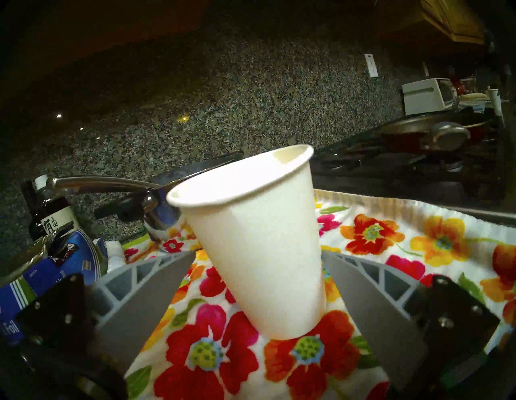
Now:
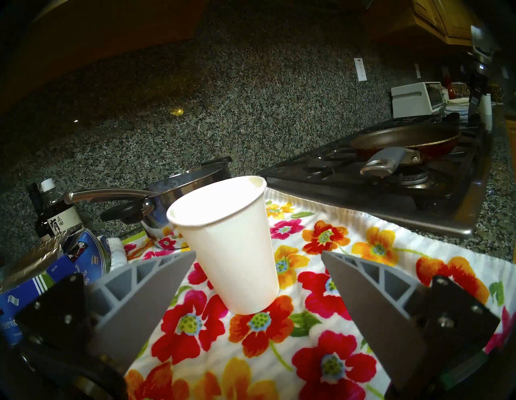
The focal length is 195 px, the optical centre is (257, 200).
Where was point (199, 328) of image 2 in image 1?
[220, 359]
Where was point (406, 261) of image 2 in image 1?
[481, 253]
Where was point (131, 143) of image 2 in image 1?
[135, 138]
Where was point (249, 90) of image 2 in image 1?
[259, 83]
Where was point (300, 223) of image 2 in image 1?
[334, 219]
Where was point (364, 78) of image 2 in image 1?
[376, 74]
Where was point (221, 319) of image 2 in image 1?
[250, 346]
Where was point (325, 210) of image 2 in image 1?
[362, 202]
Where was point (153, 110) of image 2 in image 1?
[158, 103]
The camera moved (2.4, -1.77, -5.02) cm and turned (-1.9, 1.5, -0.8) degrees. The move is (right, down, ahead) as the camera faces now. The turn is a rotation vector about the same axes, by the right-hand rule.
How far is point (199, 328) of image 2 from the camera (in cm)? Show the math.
Match in image 1: (220, 359)
Lens distortion: too large to triangulate
Estimated depth ≈ 16.6 cm
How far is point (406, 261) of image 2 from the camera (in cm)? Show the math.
Match in image 1: (481, 253)
Lens distortion: too large to triangulate
Estimated depth ≈ 15.4 cm
